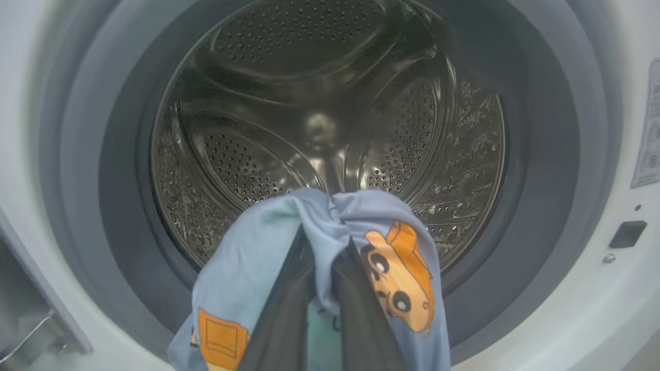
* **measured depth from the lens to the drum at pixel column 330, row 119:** 0.424 m
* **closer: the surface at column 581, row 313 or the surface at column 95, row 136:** the surface at column 95, row 136
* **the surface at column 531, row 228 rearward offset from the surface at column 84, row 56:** 0.097 m
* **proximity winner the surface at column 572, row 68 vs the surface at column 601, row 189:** the surface at column 572, row 68
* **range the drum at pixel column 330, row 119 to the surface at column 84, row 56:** 0.354 m
